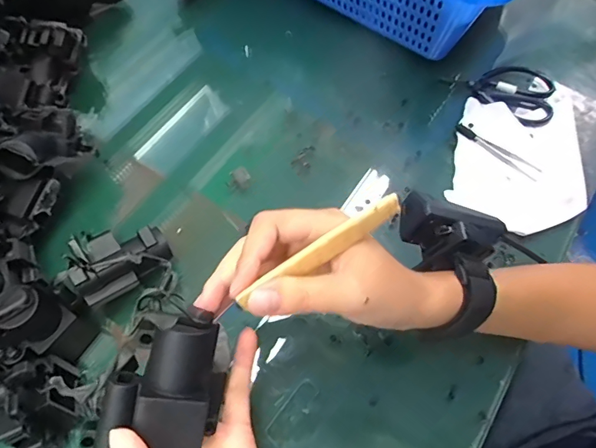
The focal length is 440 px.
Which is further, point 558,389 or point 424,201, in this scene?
point 558,389

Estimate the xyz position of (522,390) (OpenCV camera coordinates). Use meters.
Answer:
(0.259, 0.192, 0.509)

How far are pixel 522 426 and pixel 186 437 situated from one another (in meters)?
0.43

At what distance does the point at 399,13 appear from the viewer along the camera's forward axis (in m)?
0.44

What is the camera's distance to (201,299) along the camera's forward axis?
0.24 m

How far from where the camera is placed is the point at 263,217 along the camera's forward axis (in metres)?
0.23

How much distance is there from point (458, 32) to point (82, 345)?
0.43m

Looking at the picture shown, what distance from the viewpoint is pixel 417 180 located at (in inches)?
16.23

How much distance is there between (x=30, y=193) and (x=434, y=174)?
34.5cm

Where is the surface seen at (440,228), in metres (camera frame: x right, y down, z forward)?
(0.094, 0.003, 0.291)

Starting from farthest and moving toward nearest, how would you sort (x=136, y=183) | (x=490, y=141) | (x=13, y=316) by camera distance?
(x=136, y=183)
(x=490, y=141)
(x=13, y=316)

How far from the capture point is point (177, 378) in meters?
0.23

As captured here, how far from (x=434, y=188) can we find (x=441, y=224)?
0.13 metres

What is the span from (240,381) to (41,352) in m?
0.15

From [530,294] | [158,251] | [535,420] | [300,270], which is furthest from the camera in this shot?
[535,420]

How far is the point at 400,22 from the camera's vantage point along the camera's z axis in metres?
0.45

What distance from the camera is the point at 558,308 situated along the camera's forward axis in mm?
313

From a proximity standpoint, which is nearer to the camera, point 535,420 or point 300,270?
point 300,270

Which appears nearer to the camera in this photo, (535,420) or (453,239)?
(453,239)

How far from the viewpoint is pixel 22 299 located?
0.914 feet

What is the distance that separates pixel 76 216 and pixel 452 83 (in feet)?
1.31

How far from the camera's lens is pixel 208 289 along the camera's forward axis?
239 millimetres

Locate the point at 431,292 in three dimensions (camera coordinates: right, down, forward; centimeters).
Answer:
(7.8, 4.0, 25.8)
